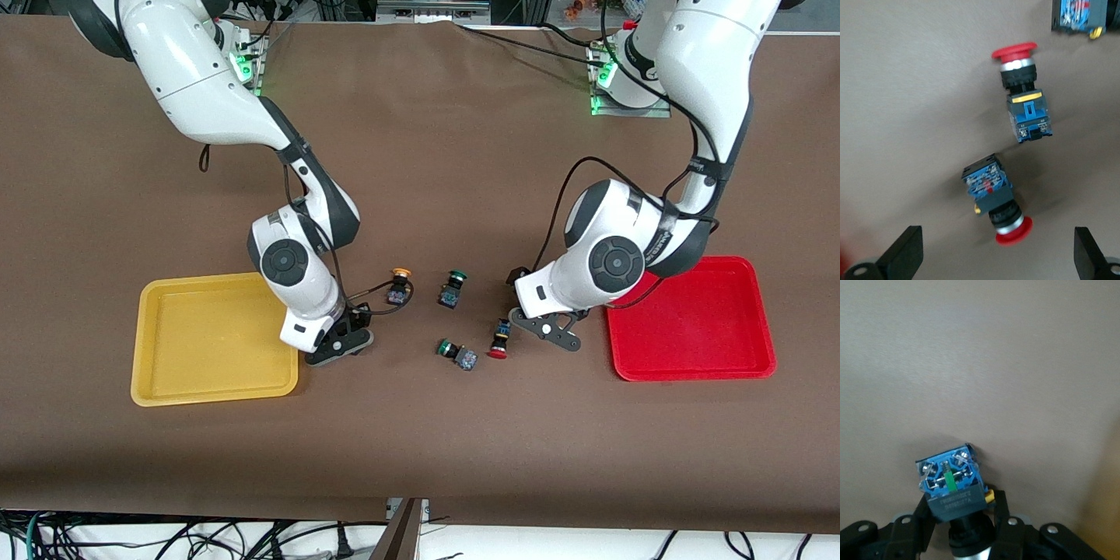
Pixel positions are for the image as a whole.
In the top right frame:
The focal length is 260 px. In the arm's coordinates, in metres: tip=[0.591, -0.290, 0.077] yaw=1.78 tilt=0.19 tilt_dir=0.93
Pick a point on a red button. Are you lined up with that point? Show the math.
Red button: at (1000, 202)
Where the gripper would land: (994, 191)
Offset right in the image ≈ 0.005 m
Offset up in the image ≈ -0.009 m
Image right, in the arm's axes = (cos(yaw), sin(yaw)) = (cos(1.78), sin(1.78)) = (-0.208, 0.978)
Image up, in the arm's axes = (-sin(yaw), cos(yaw)) = (-0.978, -0.208)
Move = offset right × image right + offset up × image up = 0.005 × (-0.208, 0.978) + (-0.009) × (-0.978, -0.208) = (0.008, 0.007) m
New position = tip + move = (0.591, -0.290) + (0.008, 0.007) = (0.599, -0.283) m
Distance to move = √(0.008² + 0.007²) = 0.011 m
Lined up (within 0.02 m)? 0.011 < 0.02, so yes
